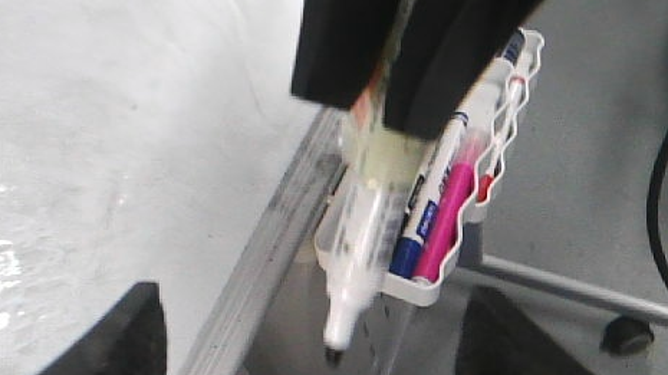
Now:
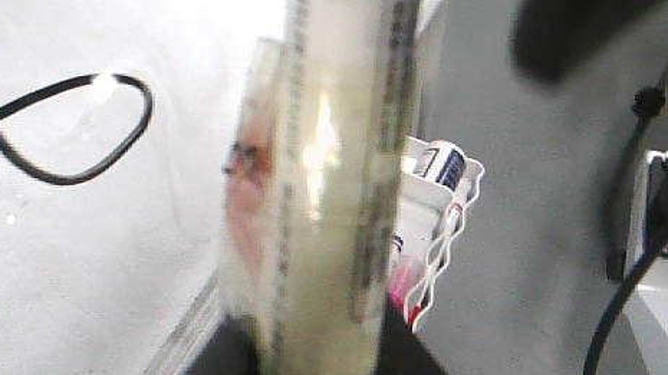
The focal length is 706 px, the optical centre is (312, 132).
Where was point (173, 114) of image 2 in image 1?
[240, 17]
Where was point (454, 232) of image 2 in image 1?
[520, 103]
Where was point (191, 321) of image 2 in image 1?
[284, 191]
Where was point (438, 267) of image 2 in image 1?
[507, 138]
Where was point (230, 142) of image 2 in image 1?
[295, 35]
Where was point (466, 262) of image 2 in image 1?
[541, 139]
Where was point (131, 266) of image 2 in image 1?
[228, 151]
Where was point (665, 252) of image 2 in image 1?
out of view
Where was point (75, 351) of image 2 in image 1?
[195, 221]
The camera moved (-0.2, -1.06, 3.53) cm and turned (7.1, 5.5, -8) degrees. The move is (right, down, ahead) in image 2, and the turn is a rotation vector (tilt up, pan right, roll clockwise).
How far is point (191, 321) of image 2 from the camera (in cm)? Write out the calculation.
In image 1: (284, 191)
Lens distortion: small
Corrected for the turn = (284, 191) rotated by (-7.1, -5.5, 8) degrees = (200, 272)
Disparity in y = 272 − 321 = -49 px
Pixels from centre = 272 − 132 = 140 px
Depth = (focal length × move down − pixels from centre × move ahead) / disparity = (706 × (-1.06) − 140 × 3.53) / (-49) = (-748.36 − 494.2) / (-49) = -1242.56 / (-49) = 25.4 cm
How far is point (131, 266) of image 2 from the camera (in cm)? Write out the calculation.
In image 1: (228, 151)
Lens distortion: small
Corrected for the turn = (228, 151) rotated by (-7.1, -5.5, 8) degrees = (149, 223)
Disparity in y = 223 − 266 = -43 px
Pixels from centre = 223 − 132 = 91 px
Depth = (focal length × move down − pixels from centre × move ahead) / disparity = (706 × (-1.06) − 91 × 3.53) / (-43) = (-748.36 − 321.23) / (-43) = -1069.59 / (-43) = 24.9 cm
